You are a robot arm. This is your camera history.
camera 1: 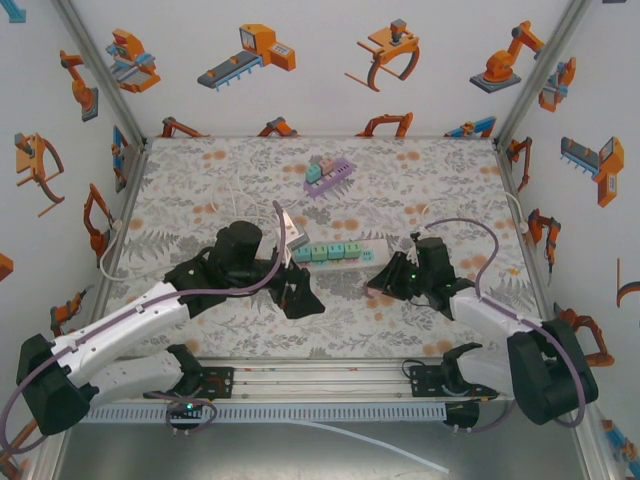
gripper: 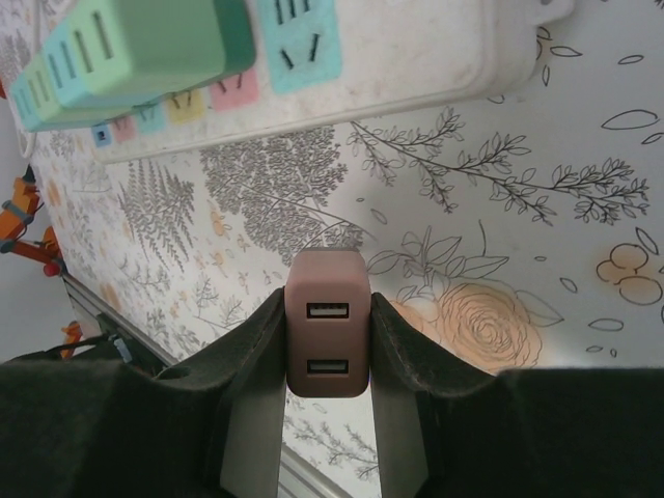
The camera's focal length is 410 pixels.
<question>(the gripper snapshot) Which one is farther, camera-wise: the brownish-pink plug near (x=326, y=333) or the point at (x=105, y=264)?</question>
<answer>The point at (x=105, y=264) is further away.</answer>
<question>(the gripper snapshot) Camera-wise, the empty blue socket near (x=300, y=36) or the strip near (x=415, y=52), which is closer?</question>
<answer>The strip is nearer.</answer>
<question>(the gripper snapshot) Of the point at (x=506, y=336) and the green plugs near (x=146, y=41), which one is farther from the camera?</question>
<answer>the point at (x=506, y=336)</answer>
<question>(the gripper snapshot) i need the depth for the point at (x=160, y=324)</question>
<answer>Somewhere near 0.415 meters.</answer>
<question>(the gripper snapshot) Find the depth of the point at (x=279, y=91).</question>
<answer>Its depth is about 0.140 meters.</answer>
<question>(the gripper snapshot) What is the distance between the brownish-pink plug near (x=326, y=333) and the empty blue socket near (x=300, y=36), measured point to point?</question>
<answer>0.091 meters</answer>
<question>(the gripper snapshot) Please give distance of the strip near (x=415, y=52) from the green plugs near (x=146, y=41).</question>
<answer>My estimate is 0.075 meters.</answer>
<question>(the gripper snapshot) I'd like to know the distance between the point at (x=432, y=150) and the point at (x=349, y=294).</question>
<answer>Around 0.059 meters, point to point.</answer>
